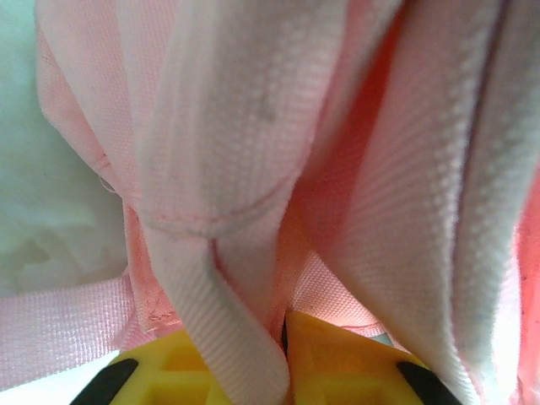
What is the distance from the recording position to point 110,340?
11.5cm

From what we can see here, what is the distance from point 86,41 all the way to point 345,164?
0.082 meters

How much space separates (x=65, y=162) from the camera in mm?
111

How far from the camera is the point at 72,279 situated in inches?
4.56

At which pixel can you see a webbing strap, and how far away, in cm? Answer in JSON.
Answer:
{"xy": [228, 329], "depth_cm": 5.7}

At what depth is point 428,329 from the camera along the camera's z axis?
0.062 m

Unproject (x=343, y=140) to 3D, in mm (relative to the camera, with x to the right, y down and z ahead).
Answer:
(14, -12, 61)

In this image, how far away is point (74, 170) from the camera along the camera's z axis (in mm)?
113

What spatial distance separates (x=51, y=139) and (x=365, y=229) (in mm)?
104

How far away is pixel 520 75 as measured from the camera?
0.140 feet

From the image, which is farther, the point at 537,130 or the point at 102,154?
the point at 102,154

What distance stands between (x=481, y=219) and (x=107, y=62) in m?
0.096

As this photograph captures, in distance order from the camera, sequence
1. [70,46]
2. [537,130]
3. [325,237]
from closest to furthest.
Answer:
[537,130] < [325,237] < [70,46]

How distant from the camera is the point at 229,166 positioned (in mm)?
52

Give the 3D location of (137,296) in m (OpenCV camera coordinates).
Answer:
(-0.043, 0.031, 0.113)

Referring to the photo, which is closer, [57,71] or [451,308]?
[451,308]

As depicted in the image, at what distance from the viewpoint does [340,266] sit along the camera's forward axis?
0.074m

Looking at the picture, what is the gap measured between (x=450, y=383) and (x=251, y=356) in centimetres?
4.2
